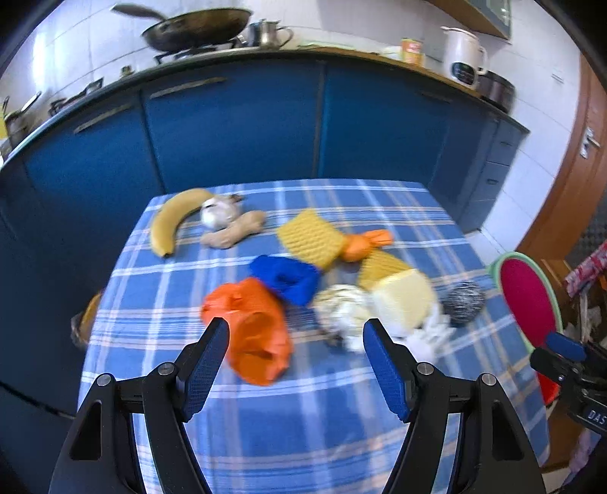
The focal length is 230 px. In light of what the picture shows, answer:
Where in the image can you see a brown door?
(576,171)

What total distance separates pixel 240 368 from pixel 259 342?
1.14 inches

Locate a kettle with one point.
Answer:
(462, 57)

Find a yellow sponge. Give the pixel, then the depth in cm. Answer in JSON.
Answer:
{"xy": [406, 296], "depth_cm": 17.9}

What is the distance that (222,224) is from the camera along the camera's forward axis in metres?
0.298

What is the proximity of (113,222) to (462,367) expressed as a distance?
0.729 m

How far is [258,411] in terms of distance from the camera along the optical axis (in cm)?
16.4

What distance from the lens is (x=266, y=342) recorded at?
172 millimetres

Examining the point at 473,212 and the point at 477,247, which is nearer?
the point at 473,212

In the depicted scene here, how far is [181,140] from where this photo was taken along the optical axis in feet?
1.324

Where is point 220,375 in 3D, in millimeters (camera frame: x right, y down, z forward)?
(-70, 104, 185)

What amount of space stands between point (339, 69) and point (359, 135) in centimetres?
18.7

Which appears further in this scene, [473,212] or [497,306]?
[473,212]

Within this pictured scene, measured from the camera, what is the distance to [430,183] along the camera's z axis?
745 millimetres

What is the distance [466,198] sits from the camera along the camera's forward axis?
2.931 feet

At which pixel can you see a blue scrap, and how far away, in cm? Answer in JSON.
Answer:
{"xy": [288, 277], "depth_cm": 19.6}

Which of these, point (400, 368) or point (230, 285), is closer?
point (400, 368)

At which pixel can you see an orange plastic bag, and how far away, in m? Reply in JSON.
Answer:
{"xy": [254, 330], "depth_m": 0.173}

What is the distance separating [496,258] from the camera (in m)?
1.055

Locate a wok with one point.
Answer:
(197, 27)

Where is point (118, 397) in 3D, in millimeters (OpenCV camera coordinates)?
(-66, 50, 55)

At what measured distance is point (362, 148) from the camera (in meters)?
0.560

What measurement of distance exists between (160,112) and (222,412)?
507mm
